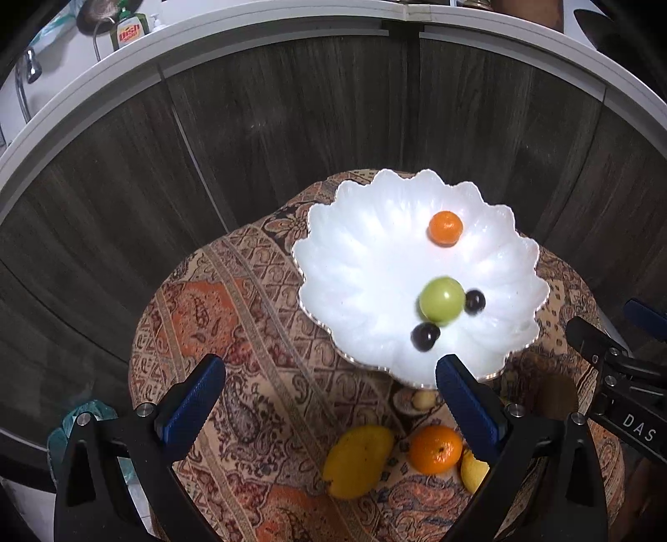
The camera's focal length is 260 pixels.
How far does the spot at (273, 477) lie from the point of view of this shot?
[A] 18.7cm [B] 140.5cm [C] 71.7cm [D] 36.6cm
A

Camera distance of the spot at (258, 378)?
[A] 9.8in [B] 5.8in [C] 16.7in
A

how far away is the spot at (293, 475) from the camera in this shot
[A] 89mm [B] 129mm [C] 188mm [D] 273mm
C

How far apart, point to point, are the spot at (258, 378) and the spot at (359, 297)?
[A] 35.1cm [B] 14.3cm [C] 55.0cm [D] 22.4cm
B

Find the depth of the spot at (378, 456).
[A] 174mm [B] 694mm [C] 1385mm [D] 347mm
A

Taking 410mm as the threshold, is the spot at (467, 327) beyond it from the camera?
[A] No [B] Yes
A

